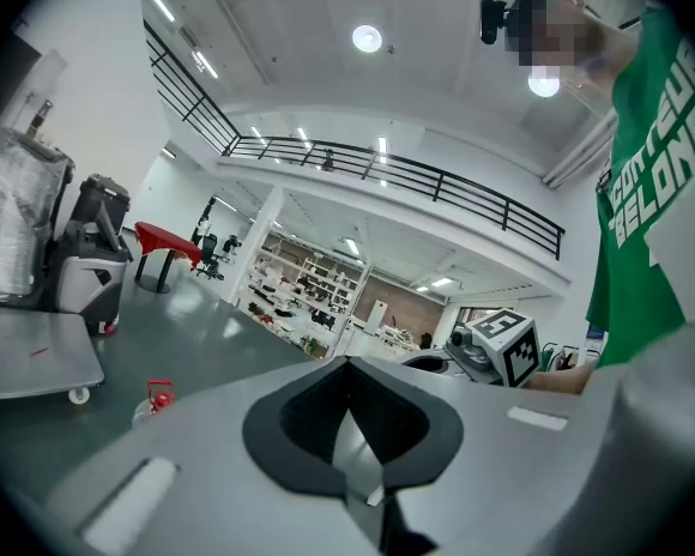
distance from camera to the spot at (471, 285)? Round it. around 4.7 meters
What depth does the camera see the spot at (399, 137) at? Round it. around 4.6 meters
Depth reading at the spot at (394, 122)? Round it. around 4.2 meters
